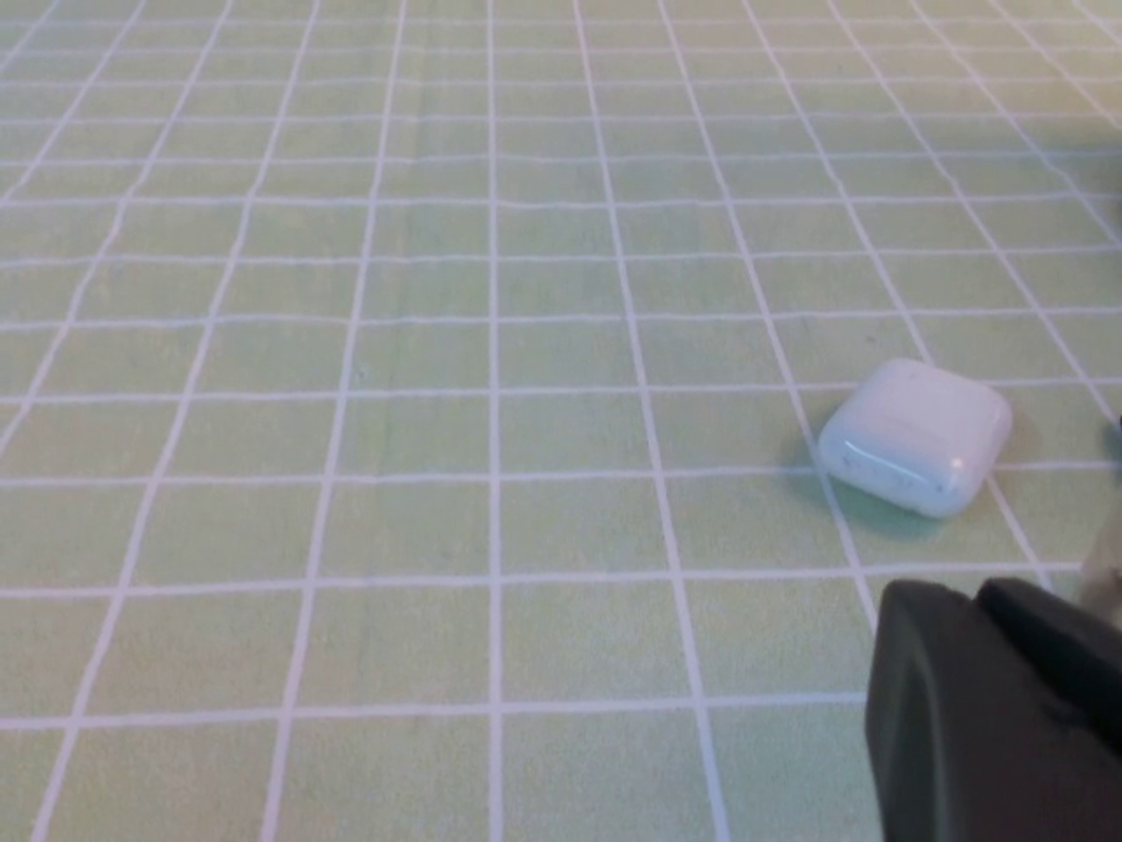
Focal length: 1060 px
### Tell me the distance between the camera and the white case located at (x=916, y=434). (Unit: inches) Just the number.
11.5

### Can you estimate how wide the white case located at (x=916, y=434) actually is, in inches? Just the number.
1.7

